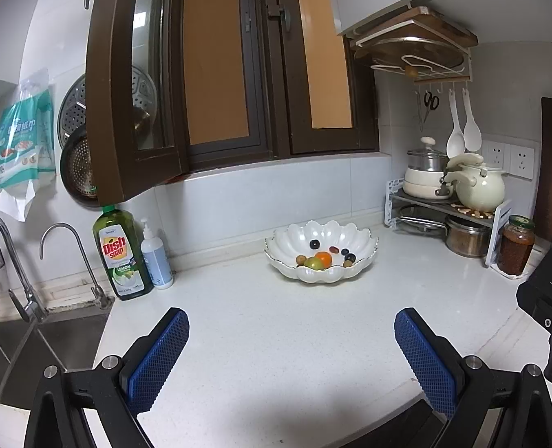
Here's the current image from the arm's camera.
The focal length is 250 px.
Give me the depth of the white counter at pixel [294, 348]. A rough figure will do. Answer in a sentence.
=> The camera is 38 centimeters from the white counter at pixel [294, 348].
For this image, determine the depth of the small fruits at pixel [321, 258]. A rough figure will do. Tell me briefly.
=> About 59 centimeters.
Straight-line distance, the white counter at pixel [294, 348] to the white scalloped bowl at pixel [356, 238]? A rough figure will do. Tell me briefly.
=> Around 38 centimeters, point to point.
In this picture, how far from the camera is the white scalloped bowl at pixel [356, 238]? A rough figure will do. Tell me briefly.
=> Depth: 66 centimeters.
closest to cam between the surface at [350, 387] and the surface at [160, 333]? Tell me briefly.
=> The surface at [160, 333], by the look of it.
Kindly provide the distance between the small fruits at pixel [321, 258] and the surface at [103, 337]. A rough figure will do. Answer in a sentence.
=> That's roughly 55 centimeters.
